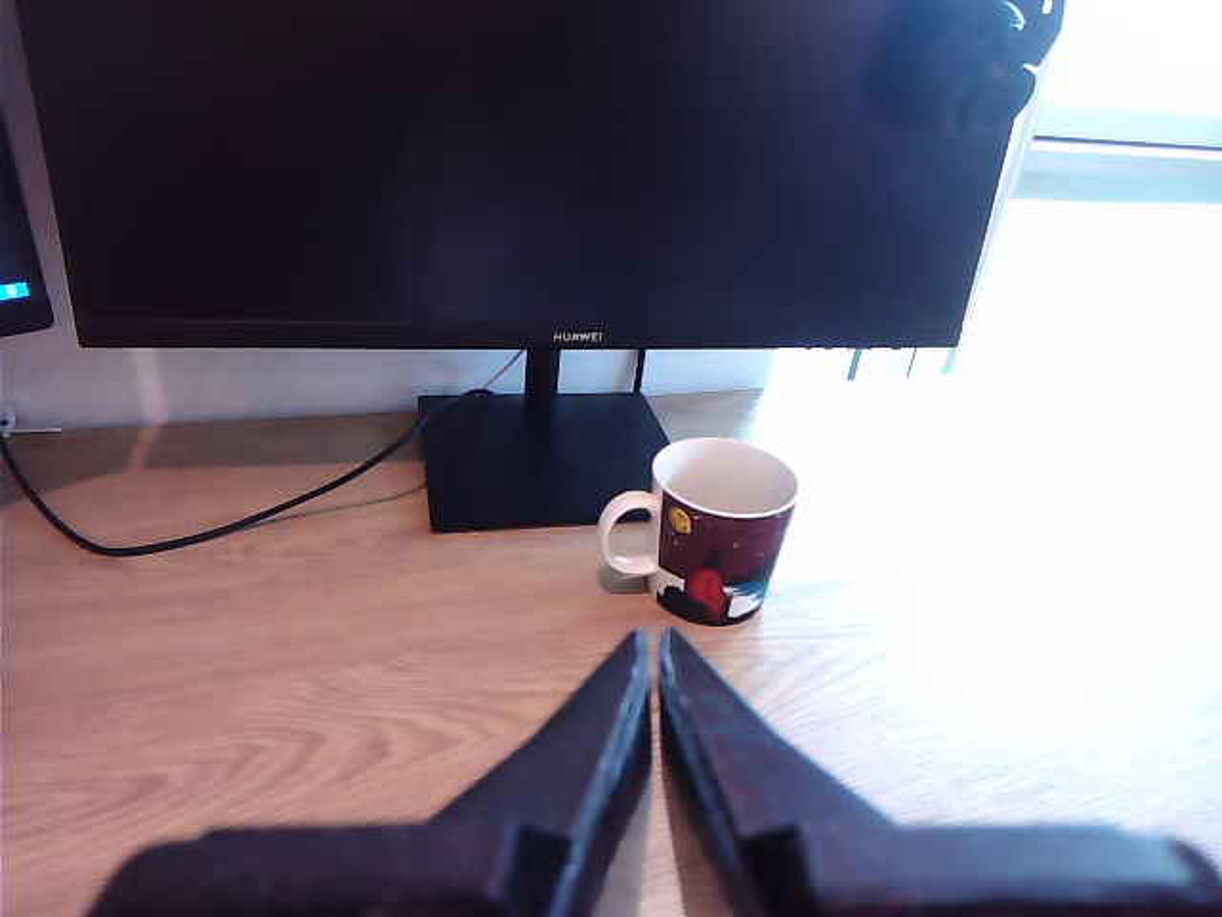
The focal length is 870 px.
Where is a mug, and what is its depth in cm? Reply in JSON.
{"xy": [694, 568], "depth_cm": 46.0}
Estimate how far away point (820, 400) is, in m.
0.743
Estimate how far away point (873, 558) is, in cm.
54.5
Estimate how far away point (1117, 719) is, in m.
0.445
